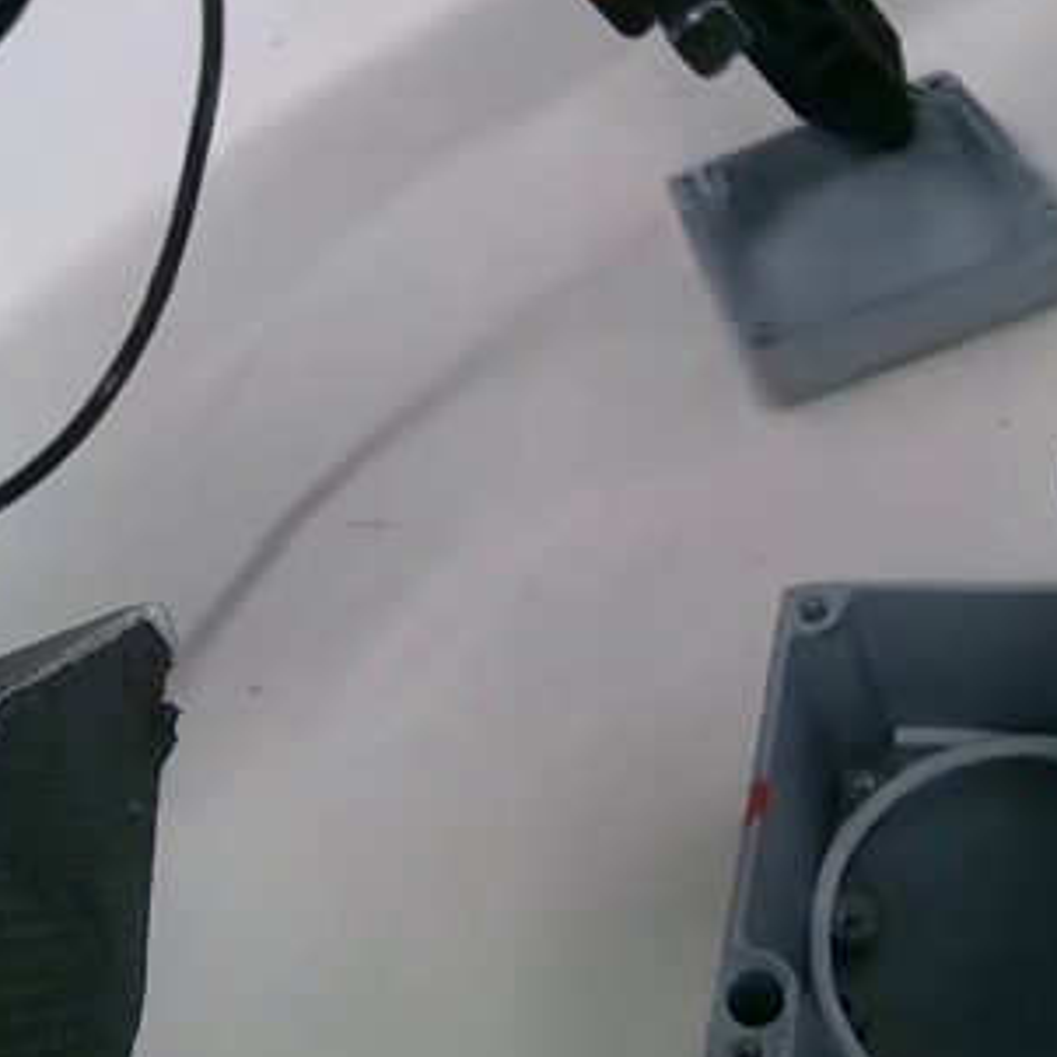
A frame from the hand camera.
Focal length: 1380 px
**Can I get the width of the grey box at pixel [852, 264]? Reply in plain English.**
Around 7.3 cm, I'd say.

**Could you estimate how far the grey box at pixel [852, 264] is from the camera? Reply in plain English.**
About 29.4 cm from the camera.

